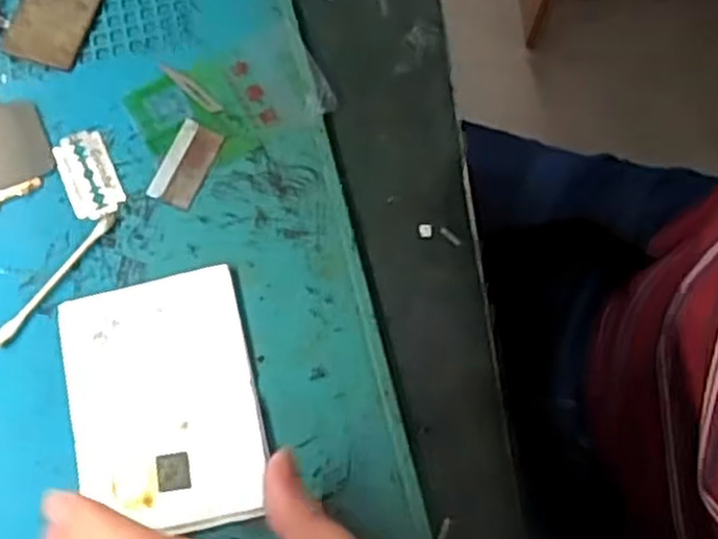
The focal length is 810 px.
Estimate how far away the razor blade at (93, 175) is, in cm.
35.8
